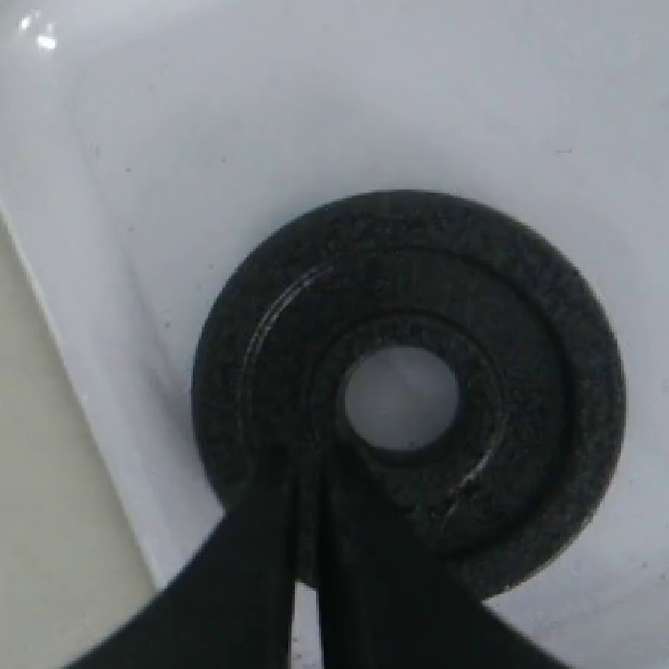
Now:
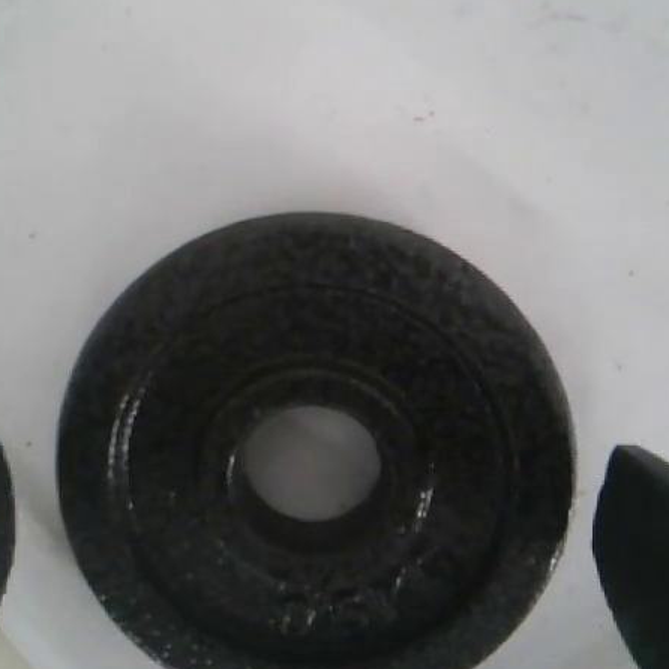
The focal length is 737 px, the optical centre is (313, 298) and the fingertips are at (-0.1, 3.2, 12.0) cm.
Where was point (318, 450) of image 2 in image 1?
[401, 392]
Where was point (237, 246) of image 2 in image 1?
[400, 207]
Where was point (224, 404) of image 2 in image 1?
[352, 328]
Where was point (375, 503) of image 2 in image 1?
[447, 442]
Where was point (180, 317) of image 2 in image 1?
[339, 250]
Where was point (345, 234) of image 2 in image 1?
[489, 220]
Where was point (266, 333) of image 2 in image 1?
[400, 282]
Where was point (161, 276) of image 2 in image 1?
[333, 215]
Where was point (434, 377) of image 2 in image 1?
[524, 353]
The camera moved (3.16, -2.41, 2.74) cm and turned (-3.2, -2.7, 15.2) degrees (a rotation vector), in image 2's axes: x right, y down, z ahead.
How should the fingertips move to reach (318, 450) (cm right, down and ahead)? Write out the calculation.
Same point in image 1: (401, 392)
Lens distortion: small
With the camera's turn undone = (401, 392) rotated by (3.2, 2.7, -15.2) degrees = (452, 320)
Disparity in x = 452 − 318 = 134 px
Pixels from centre = 452 − 313 = 139 px
Depth = (focal length × move right − pixels from centre × move ahead) / disparity = (737 × 3.16 − 139 × 2.74) / 134 = (2328.92 − 380.86) / 134 = 1948.06 / 134 = 14.5 cm
Right of the camera = (x − centre x) × depth / focal length = (318 − 313) × 14.5 / 737 = 0.1 cm
Down from the camera = (y − centre y) × depth / focal length = (450 − 298) × 14.5 / 737 = 3.0 cm
From the fingertips = (right, down, depth) − fingertips = (0.1, 3.0, 14.5) − (-0.1, 3.2, 12.0) = (0.2, -0.2, 2.5) cm
Would the fingertips close on that exact spot? no
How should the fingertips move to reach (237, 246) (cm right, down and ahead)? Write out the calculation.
Same point in image 1: (400, 207)
Lens distortion: small
With the camera's turn undone = (400, 207) rotated by (3.2, 2.7, -15.2) degrees = (403, 140)
Disparity in x = 403 − 237 = 166 px
Pixels from centre = 403 − 313 = 90 px
Depth = (focal length × move right − pixels from centre × move ahead) / disparity = (737 × 3.16 − 90 × 2.74) / 166 = (2328.92 − 246.6) / 166 = 2082.32 / 166 = 12.5 cm
Right of the camera = (x − centre x) × depth / focal length = (237 − 313) × 12.5 / 737 = -1.3 cm
Down from the camera = (y − centre y) × depth / focal length = (246 − 298) × 12.5 / 737 = -0.9 cm
From the fingertips = (right, down, depth) − fingertips = (-1.3, -0.9, 12.5) − (-0.1, 3.2, 12.0) = (-1.2, -4.1, 0.5) cm
Would the fingertips close on that exact spot? no
